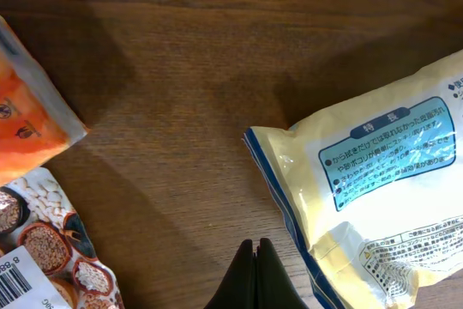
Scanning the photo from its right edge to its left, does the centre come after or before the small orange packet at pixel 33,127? before
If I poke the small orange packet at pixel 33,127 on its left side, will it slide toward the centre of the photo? yes
